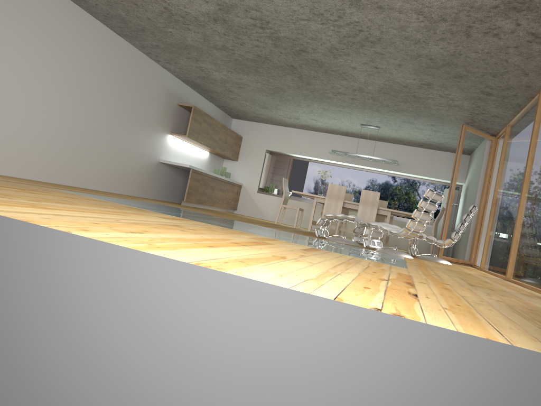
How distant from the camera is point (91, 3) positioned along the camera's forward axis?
6.23m

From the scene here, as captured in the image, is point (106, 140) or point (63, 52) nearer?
point (63, 52)

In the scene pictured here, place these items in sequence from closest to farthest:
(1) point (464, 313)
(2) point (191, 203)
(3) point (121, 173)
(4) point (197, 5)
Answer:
(1) point (464, 313)
(4) point (197, 5)
(3) point (121, 173)
(2) point (191, 203)

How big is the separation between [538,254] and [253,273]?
165 inches

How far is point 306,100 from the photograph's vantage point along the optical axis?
29.4 ft

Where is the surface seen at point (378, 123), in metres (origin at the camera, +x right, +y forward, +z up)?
(2.21, 9.57, 1.34)

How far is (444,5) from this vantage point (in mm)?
4364

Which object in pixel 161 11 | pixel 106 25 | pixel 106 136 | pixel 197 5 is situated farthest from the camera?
pixel 106 136

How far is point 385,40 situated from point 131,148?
4.82 m

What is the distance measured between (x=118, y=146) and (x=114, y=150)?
12 cm

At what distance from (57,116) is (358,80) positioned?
171 inches

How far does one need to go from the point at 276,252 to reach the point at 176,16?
4.29m

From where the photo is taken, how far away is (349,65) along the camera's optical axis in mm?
6512

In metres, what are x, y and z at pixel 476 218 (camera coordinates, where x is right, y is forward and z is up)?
(3.75, 8.53, -0.53)

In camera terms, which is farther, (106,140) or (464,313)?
(106,140)

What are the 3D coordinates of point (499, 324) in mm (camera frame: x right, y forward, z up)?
(849, 1736, -504)

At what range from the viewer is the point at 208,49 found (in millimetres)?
7133

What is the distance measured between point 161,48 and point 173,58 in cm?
48

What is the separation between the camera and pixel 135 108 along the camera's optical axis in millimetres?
8139

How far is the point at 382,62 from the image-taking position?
6.13 metres

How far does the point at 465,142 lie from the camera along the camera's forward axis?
27.1 ft

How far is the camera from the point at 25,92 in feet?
19.1

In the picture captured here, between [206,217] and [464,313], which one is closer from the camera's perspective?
[464,313]
